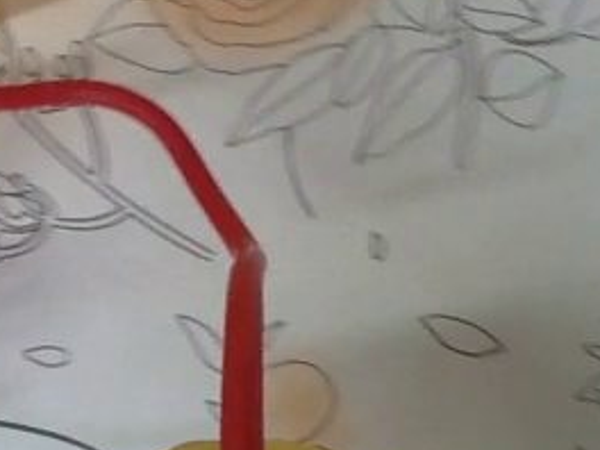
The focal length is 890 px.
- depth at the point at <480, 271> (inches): 4.4
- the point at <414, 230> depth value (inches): 4.5
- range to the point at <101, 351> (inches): 4.9
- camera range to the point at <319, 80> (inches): 4.5
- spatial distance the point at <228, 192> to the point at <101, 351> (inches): 1.2
